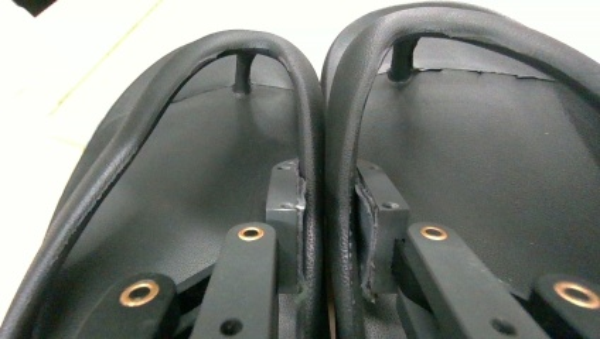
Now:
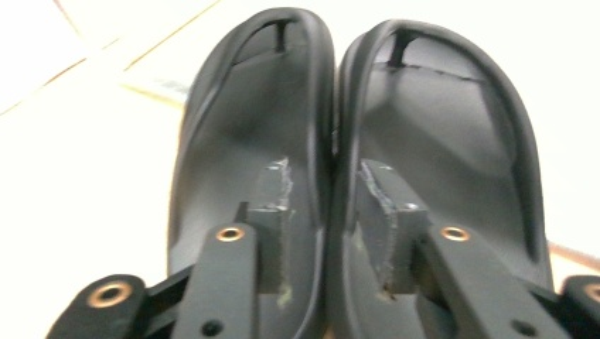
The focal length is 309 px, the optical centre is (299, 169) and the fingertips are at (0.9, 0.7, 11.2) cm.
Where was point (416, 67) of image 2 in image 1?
[436, 70]
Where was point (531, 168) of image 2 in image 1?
out of view
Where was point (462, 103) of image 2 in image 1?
[510, 108]
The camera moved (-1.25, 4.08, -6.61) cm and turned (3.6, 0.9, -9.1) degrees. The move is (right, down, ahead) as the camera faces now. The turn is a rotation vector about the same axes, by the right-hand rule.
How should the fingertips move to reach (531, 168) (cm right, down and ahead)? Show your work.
Same point in image 1: out of view, so can't triangulate
Depth ≈ 18.7 cm
Right of the camera ≈ 14.2 cm
Down from the camera ≈ 0.0 cm
Offset = (right, down, depth) − fingertips = (14.2, 0.0, 18.7) − (0.9, 0.7, 11.2) = (13.3, -0.7, 7.5) cm
Between the fingers? no
